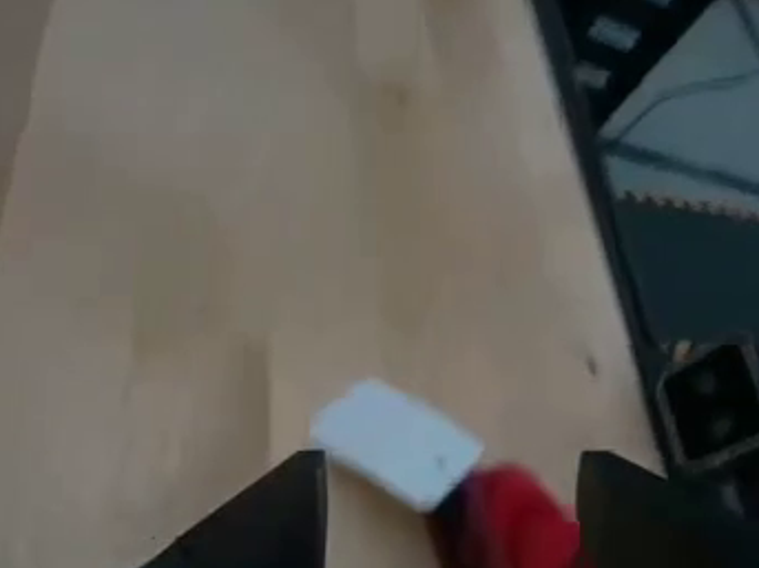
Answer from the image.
How far is the tag seen at column 394, row 440 from the end of the gripper fingers?
[A] 6 cm
[B] 12 cm
[B]
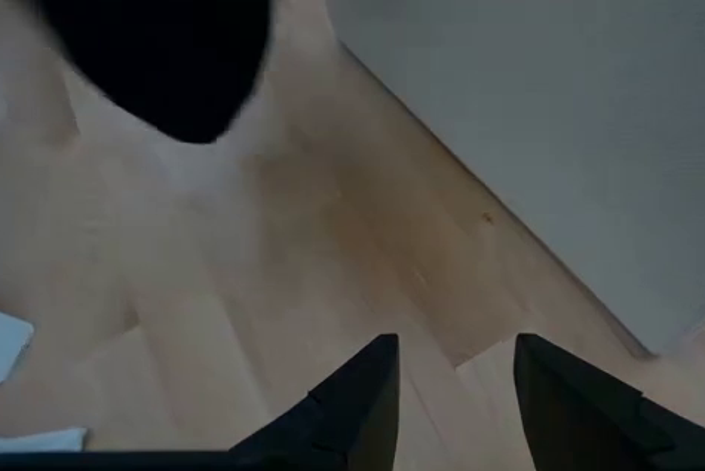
How far is the box seen at column 644, row 134 from the end of the gripper fingers?
[A] 11 cm
[B] 4 cm
[C] 7 cm
[A]
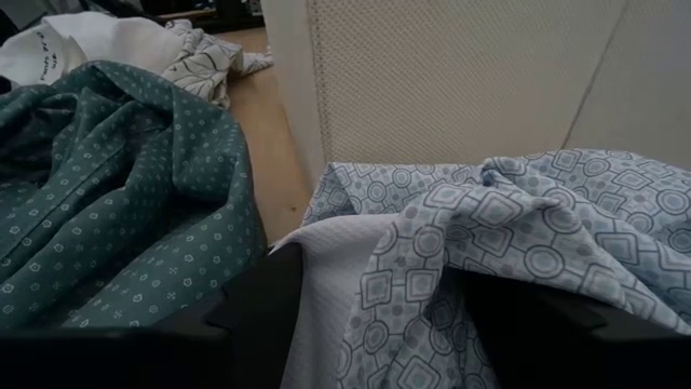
How far is the pale blue garment seen at column 405, row 292 from the end of the gripper fingers?
[A] 7 cm
[B] 2 cm
[C] 1 cm
[D] 4 cm
[D]
